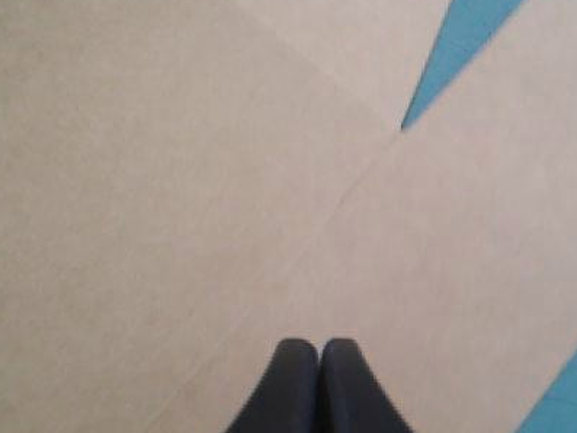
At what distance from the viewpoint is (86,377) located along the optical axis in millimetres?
271

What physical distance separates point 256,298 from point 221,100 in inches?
3.30

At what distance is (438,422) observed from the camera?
0.263m

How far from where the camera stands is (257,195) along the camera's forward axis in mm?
288

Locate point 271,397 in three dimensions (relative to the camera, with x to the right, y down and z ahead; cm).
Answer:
(-0.2, 2.4, 9.7)

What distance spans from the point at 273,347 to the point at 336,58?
12.3 cm

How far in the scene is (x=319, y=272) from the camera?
0.914 ft

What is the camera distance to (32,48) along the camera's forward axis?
1.000 ft

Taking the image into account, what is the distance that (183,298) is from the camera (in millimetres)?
278

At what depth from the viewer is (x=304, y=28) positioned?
0.306 m

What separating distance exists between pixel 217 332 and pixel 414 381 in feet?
0.250

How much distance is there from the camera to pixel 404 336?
0.271 metres

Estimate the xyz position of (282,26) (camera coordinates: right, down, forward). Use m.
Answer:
(-0.002, -0.081, 0.306)

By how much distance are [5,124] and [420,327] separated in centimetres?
18.5

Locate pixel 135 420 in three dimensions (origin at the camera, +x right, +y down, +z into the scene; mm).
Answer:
(-56, 74, 266)

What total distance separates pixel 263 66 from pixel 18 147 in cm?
10.5

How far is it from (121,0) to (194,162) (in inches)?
3.17

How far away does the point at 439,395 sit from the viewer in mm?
265
